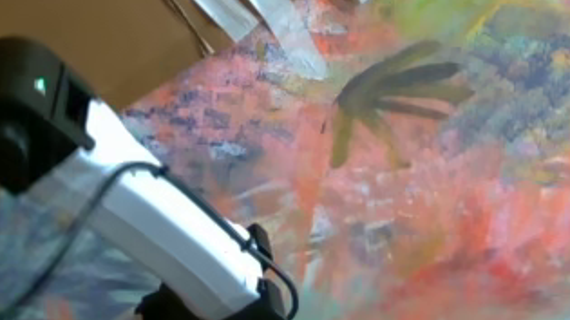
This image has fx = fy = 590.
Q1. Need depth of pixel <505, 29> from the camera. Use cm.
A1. 105.0 centimetres

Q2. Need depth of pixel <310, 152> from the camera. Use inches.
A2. 44.2 inches

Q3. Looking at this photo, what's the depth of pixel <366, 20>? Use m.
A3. 0.992 metres

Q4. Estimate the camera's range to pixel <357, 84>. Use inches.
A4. 41.6 inches

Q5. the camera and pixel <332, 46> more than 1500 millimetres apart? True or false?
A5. false

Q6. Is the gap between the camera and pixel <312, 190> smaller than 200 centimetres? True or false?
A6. true

